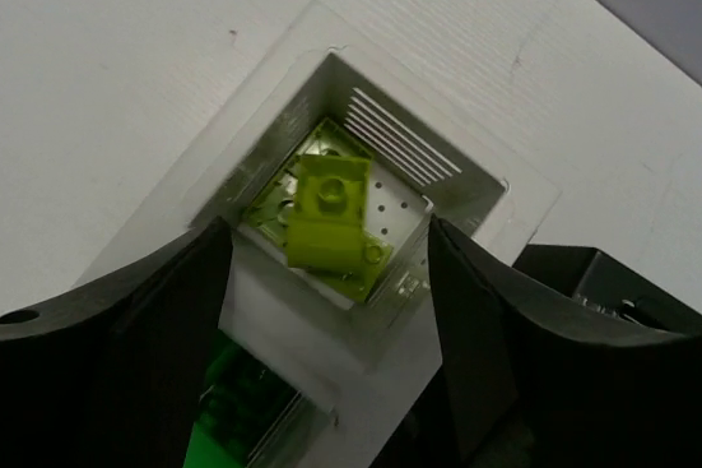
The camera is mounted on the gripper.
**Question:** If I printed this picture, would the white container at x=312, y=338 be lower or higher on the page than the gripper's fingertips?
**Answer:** Lower.

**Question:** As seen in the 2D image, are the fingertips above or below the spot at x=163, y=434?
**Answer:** Above.

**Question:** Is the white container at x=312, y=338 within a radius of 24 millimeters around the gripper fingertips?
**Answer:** No.

